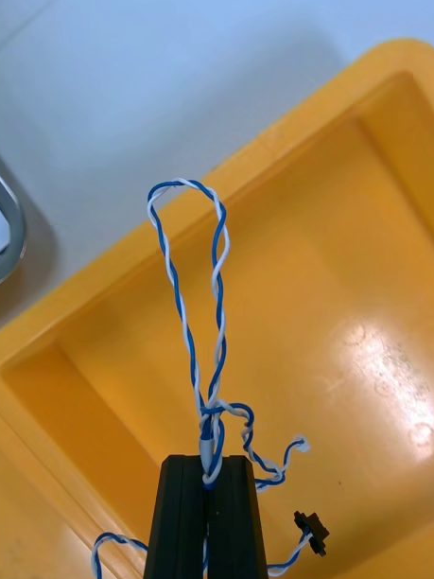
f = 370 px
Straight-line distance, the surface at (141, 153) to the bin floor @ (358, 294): 18.3 cm.
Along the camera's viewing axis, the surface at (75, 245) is 26.7 cm out.
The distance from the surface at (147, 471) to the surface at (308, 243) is 20.7 cm.
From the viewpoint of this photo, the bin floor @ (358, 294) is 27.1 cm away.
